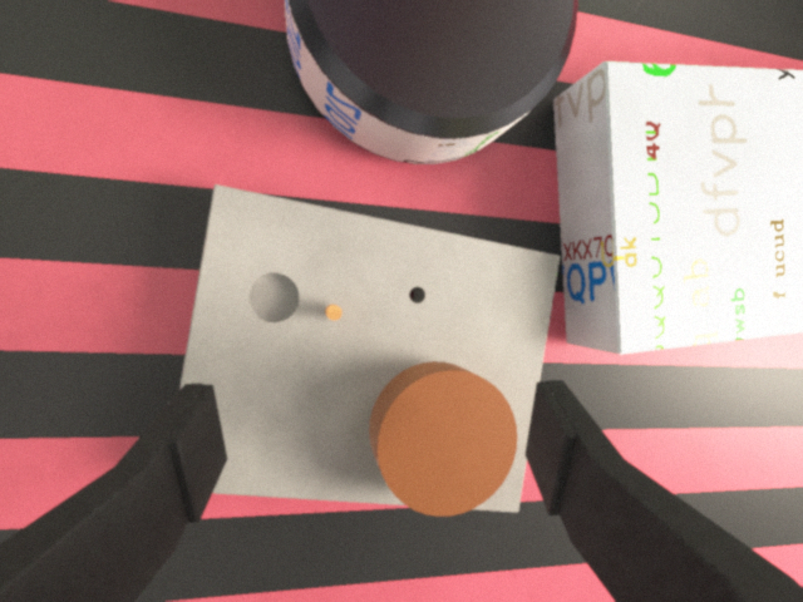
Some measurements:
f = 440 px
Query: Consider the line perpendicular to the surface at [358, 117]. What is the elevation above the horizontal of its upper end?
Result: about 0 degrees
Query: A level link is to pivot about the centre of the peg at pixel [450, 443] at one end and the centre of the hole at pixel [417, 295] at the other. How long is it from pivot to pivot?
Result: about 43 mm
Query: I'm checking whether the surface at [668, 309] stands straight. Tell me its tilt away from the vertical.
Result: about 90 degrees
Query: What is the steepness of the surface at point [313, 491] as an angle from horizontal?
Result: about 0 degrees
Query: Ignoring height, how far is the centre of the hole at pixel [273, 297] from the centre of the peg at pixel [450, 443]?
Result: about 64 mm
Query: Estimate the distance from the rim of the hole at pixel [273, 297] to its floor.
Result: about 4 mm
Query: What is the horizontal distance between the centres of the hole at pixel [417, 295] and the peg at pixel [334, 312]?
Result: about 27 mm
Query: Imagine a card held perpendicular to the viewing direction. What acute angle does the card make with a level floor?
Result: about 13 degrees
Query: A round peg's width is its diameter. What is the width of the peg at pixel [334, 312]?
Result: about 4 mm
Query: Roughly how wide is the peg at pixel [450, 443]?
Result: about 42 mm
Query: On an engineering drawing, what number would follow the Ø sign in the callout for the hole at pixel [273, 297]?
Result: about 15 mm
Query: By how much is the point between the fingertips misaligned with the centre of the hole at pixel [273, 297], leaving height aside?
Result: about 38 mm
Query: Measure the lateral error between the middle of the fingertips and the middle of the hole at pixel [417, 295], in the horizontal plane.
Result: about 34 mm
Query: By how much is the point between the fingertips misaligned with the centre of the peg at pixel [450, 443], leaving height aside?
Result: about 28 mm
